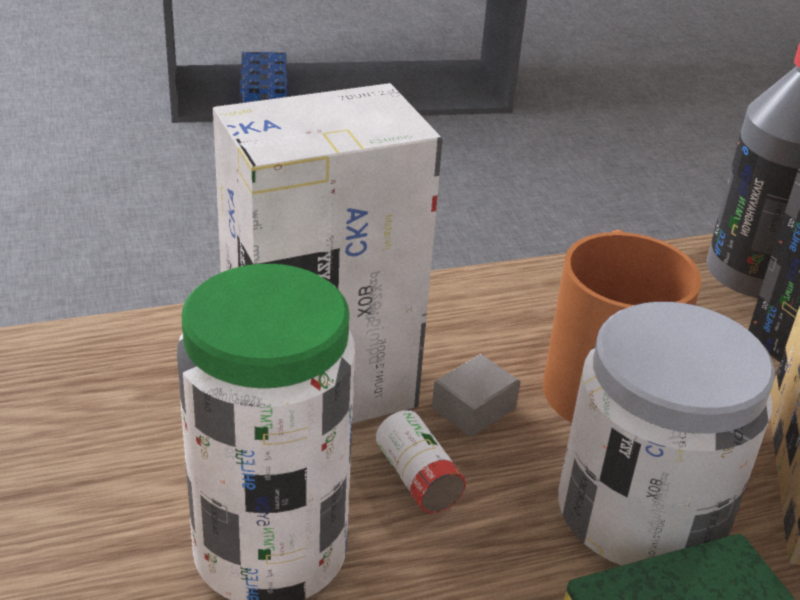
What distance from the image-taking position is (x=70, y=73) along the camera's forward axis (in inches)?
91.09

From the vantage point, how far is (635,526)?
49.8cm

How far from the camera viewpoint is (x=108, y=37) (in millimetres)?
2474

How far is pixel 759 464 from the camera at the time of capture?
585mm

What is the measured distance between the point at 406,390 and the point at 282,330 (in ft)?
0.604

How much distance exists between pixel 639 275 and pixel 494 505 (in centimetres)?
16.0

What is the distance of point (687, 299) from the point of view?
555mm

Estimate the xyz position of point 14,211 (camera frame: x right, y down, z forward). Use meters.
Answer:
(-0.661, -0.152, 1.869)

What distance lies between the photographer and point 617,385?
47.3 centimetres

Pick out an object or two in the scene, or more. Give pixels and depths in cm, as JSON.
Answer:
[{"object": "jar", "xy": [267, 430], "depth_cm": 42.2}, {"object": "block", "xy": [475, 394], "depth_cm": 58.3}]

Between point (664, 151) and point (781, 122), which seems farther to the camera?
point (664, 151)

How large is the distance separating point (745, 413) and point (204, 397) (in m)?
0.227

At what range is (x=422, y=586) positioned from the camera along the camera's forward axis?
1.659ft

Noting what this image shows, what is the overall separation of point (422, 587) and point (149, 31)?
87.59 inches

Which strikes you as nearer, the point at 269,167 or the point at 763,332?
the point at 269,167

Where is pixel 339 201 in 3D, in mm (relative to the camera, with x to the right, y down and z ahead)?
(-28, -45, 503)

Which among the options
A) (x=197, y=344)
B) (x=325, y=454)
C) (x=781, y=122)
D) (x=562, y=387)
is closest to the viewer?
(x=197, y=344)

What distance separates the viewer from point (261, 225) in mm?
493
